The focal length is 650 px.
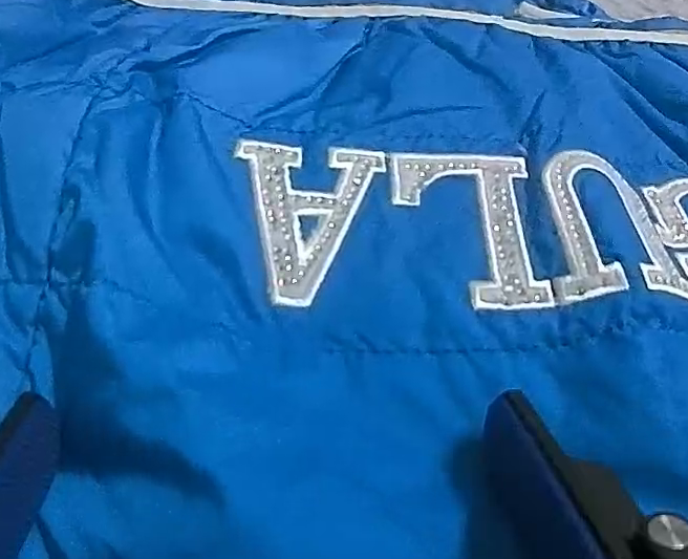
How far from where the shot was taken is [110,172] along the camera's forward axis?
153 millimetres

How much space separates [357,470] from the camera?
12.2cm

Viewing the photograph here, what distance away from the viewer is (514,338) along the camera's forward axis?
141 mm

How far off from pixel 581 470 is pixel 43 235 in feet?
0.414

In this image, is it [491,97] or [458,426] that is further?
[491,97]

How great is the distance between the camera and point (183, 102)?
170 mm

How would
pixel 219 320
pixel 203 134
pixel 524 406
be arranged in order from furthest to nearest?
pixel 203 134, pixel 219 320, pixel 524 406

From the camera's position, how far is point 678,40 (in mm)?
234

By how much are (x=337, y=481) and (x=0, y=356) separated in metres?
0.077

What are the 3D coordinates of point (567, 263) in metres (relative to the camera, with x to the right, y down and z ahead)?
(0.055, -0.003, 0.151)

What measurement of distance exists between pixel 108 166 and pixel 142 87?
0.033 meters

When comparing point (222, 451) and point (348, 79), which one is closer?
point (222, 451)

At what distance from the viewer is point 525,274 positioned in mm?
150

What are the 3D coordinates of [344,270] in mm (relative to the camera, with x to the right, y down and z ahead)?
(0, -2, 149)

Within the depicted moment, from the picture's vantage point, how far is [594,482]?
0.091 meters

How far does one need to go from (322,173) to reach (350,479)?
8.0 centimetres

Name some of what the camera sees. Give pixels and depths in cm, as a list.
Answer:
- blue padded jacket (322, 338): 13.9 cm

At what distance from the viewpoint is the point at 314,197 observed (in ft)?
0.523
